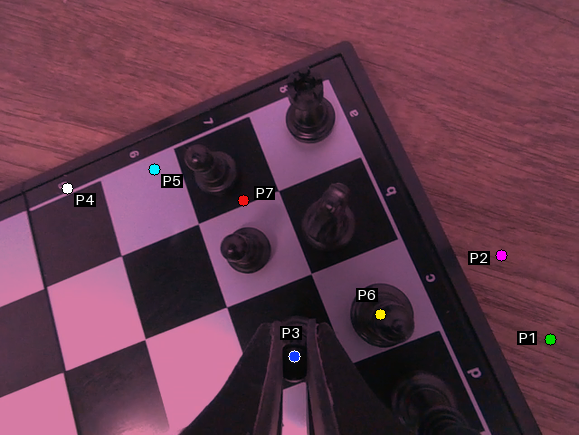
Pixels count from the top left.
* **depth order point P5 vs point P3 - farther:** Point P5.
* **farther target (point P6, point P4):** Point P4.
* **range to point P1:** 12.3 centimetres.
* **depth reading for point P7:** 12.8 centimetres.
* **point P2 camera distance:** 13.0 centimetres.
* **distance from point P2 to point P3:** 9.3 centimetres.
